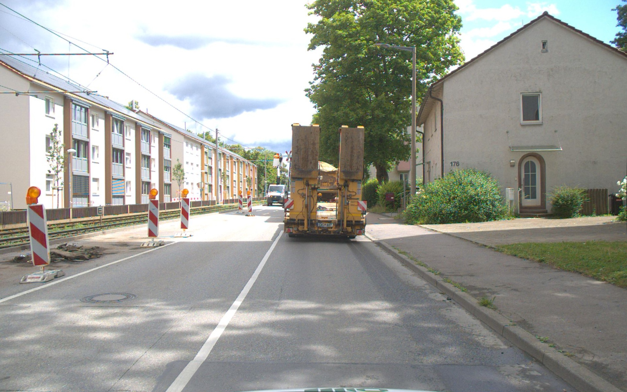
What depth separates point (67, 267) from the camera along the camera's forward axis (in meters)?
10.8

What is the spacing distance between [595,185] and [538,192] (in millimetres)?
2422

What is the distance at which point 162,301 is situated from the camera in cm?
748

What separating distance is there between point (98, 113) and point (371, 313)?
143 ft

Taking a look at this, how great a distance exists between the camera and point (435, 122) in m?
29.5

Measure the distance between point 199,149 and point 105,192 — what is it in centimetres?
3259

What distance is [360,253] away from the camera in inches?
526

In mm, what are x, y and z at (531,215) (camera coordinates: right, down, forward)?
(9324, 958, 23055)

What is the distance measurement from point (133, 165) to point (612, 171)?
1685 inches

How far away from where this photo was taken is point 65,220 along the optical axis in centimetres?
2856

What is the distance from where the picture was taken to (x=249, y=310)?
6.98 m

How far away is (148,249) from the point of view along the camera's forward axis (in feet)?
46.2

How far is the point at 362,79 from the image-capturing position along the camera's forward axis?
39.1m

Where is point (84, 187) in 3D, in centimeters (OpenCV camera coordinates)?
(-1837, -35, 4140)

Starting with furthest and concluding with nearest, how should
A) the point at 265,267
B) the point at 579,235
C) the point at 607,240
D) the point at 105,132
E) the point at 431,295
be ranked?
the point at 105,132 → the point at 579,235 → the point at 607,240 → the point at 265,267 → the point at 431,295

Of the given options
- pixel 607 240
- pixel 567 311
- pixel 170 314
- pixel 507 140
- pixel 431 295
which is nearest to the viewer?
pixel 567 311

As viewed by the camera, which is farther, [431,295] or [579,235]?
[579,235]

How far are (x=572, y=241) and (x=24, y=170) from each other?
33945 millimetres

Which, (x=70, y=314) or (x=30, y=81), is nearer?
(x=70, y=314)

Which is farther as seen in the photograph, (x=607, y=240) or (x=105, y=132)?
(x=105, y=132)

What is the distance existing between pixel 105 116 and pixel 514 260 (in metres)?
42.9

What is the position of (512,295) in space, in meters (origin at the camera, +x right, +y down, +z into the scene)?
(2.69, 1.36, 7.32)

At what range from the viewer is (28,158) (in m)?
35.0
